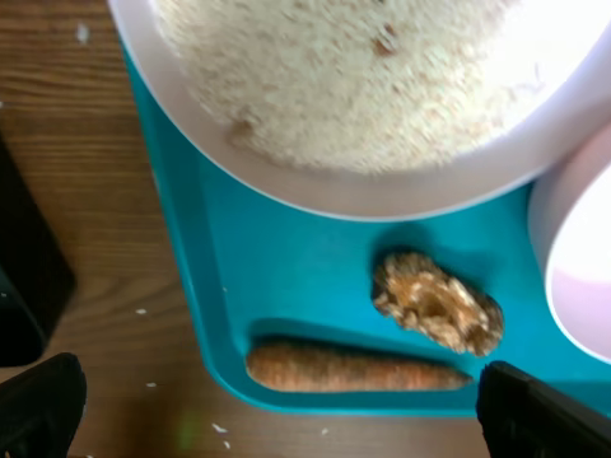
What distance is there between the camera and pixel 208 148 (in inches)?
6.47

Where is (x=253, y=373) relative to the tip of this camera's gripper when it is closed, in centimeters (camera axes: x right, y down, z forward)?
(-2.3, 4.7, 13.5)

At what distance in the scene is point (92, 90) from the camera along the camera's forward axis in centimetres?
17.4

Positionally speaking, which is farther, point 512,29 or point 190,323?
point 190,323

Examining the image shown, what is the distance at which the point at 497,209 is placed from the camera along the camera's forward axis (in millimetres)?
193

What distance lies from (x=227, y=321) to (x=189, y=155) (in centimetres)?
10.1

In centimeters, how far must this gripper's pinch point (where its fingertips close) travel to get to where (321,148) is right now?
10.8

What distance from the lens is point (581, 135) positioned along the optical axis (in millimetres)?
154

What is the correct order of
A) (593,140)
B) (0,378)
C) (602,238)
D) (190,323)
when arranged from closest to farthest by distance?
(593,140)
(602,238)
(190,323)
(0,378)

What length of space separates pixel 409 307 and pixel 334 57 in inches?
4.66

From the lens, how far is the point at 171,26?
153 millimetres

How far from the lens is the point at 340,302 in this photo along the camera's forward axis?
225 millimetres

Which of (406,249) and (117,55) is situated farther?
(406,249)

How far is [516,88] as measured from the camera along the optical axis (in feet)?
0.53

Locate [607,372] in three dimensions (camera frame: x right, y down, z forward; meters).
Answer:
(0.172, 0.082, 0.243)

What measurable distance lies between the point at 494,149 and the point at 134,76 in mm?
145

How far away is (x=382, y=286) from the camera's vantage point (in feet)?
0.65

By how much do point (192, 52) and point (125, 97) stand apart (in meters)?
0.04

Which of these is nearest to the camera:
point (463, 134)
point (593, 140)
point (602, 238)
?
point (593, 140)

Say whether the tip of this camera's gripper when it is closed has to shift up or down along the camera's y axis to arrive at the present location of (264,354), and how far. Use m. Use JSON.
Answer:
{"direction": "down", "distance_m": 0.037}

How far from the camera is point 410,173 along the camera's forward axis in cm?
18.2

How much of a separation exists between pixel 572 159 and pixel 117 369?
275 mm

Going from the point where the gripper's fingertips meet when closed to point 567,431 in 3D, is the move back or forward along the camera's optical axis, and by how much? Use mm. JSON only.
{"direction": "back", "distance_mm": 26}

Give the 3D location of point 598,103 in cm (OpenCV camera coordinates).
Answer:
(10.4, -4.5, 15.2)

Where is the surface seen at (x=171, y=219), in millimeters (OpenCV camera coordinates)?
(-62, -4, 188)

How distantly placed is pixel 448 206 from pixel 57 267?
0.20 metres

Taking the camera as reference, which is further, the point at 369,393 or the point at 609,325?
the point at 369,393
